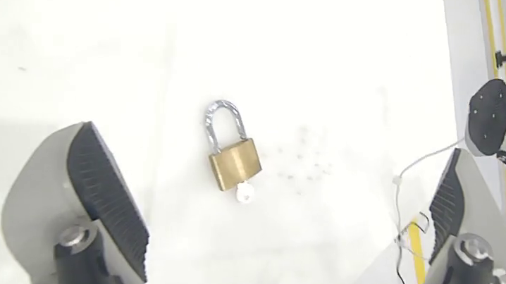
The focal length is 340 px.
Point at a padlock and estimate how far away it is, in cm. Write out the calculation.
Location: (236, 163)
Opposite edges: (214, 101), (242, 182)
Size in the image = √((242 - 214)² + (182 - 101)²) = 86 px
Physical size ≈ 7.7 cm
Depth = focal length · physical size / size in the image = 340 · 7.7 / 86 = 30.4 cm
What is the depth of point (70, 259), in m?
0.07
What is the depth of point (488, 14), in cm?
251.5
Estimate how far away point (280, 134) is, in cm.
35.1
